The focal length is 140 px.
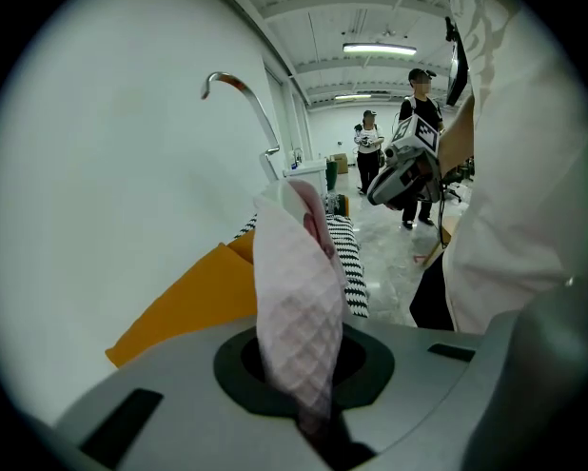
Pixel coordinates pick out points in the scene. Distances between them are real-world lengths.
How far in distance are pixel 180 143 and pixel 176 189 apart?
0.695 ft

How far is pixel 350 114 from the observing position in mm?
4307

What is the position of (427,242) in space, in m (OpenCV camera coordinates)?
(1.480, 0.067, 1.246)

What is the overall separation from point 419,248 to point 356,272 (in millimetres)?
1055

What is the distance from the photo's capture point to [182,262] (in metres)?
0.47

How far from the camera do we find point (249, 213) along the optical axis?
3.086 feet

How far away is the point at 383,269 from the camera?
1.11m

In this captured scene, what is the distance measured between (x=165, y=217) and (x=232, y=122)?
0.76 meters

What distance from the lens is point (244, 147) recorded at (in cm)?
88.9

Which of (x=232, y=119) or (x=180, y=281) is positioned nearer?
(x=180, y=281)

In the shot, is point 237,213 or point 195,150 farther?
point 237,213

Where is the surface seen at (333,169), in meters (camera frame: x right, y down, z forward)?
(0.793, -1.331, 2.705)

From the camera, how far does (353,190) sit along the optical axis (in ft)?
9.50

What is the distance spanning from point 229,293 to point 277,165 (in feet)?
4.64

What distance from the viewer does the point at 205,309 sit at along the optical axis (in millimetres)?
318

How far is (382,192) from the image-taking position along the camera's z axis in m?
0.21

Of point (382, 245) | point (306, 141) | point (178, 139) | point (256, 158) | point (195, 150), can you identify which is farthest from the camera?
point (306, 141)

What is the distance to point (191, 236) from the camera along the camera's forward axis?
1.704 feet

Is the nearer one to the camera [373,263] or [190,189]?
[190,189]

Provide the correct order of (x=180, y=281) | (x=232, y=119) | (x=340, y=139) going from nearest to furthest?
(x=180, y=281) → (x=232, y=119) → (x=340, y=139)

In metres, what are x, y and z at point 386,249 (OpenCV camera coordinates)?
(0.941, 0.142, 1.303)

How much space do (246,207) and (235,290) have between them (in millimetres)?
650

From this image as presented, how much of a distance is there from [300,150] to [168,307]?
7.256 ft
